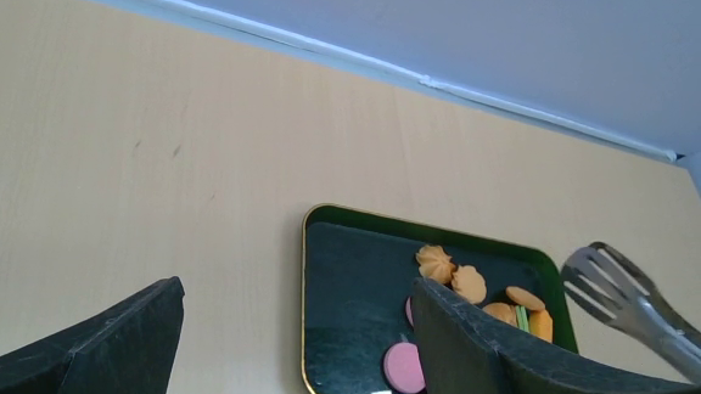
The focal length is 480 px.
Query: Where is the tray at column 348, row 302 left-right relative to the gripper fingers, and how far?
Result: 3.7 centimeters to the right.
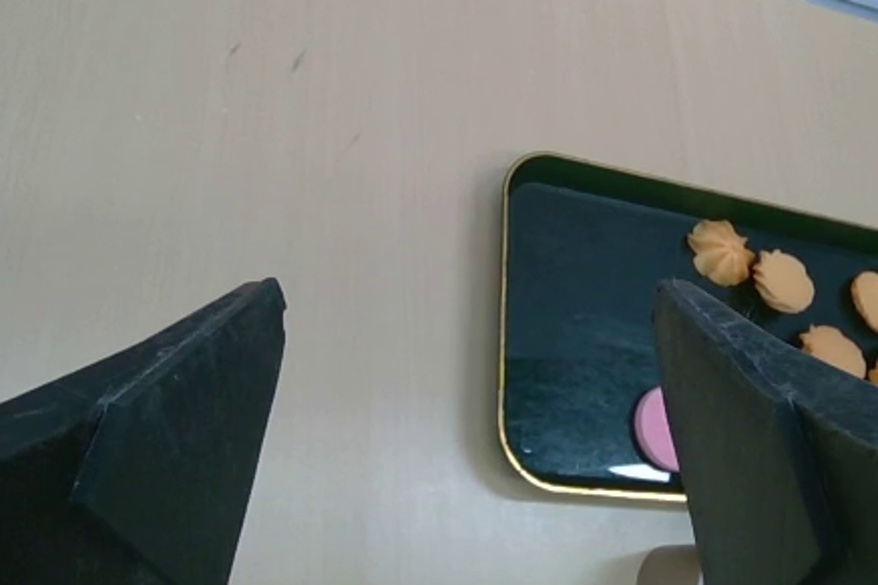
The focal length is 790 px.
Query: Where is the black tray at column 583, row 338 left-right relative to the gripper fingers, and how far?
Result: 5.3 centimeters to the right.
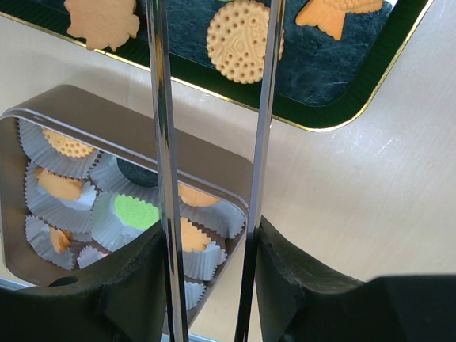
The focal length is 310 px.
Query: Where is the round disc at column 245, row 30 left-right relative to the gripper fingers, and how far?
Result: 1.8 centimeters to the right.
